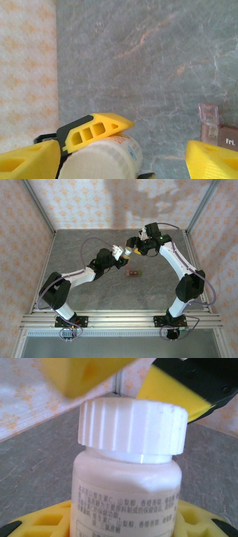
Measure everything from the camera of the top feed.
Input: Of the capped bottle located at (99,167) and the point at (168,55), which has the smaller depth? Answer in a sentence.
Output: The capped bottle located at (99,167) is closer.
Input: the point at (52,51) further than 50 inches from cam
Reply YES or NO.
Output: NO
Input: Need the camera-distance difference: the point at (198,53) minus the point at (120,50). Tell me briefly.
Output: -5.3 inches.
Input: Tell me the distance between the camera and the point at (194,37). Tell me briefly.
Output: 10.8 inches, roughly.
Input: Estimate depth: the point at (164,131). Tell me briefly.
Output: Roughly 13.1 inches.
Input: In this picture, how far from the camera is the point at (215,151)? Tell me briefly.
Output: Estimated at 2.9 inches.
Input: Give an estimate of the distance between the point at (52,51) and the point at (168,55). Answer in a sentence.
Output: The distance is about 22.7 inches.
